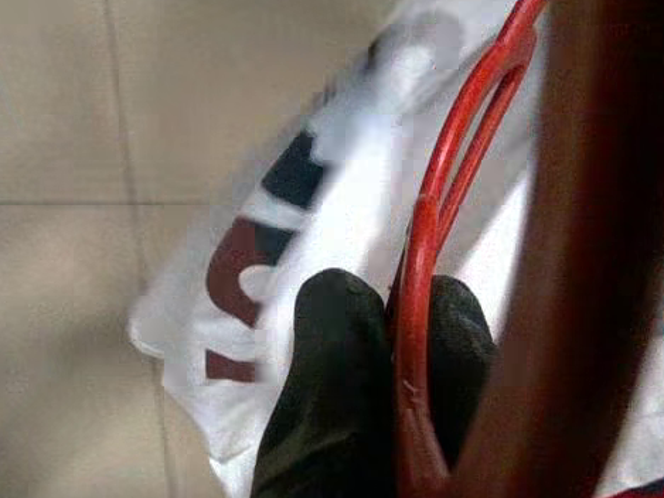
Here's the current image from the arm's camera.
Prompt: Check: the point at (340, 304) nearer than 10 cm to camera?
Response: Yes.

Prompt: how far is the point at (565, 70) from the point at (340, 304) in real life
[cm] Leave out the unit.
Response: 4.3

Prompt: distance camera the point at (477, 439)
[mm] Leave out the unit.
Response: 73

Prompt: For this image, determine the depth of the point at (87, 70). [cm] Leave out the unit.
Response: 90.8

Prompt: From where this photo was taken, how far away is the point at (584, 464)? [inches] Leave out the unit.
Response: 2.6

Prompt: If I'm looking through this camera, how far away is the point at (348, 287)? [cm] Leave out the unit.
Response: 8.6

